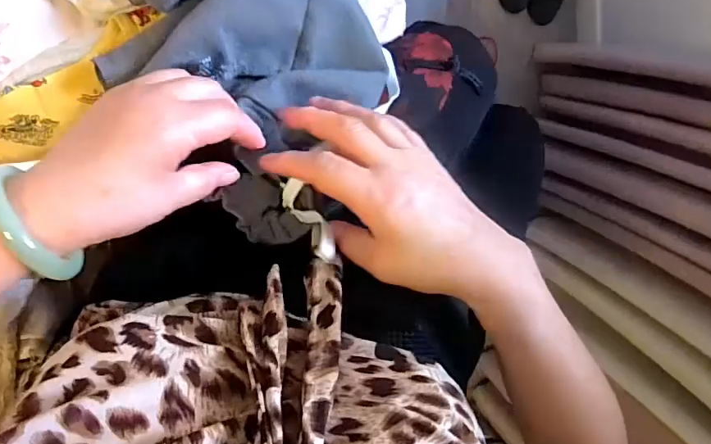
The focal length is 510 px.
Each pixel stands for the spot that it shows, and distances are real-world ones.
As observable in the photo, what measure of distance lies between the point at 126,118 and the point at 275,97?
143mm

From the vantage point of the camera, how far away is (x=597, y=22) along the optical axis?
3.528 feet

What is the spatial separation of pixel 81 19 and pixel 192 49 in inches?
5.13

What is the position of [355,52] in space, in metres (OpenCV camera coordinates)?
(0.003, -0.135, 0.391)

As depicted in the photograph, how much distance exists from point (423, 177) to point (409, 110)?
6.17 inches

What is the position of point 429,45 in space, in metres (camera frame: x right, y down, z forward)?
(0.077, -0.167, 0.465)

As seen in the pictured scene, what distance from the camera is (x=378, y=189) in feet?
0.967

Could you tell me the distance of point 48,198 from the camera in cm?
21.9

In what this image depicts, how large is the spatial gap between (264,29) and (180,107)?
0.472 feet

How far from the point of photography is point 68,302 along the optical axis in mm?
437

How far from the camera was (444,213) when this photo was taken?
0.988ft

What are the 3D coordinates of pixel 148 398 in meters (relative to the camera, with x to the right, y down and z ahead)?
(-0.095, 0.087, 0.216)

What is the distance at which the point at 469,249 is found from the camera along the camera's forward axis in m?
0.300

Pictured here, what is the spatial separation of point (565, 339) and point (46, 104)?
442 mm

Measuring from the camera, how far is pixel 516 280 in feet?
1.010

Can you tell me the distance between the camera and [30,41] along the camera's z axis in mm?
348

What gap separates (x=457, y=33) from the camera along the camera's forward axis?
528 millimetres
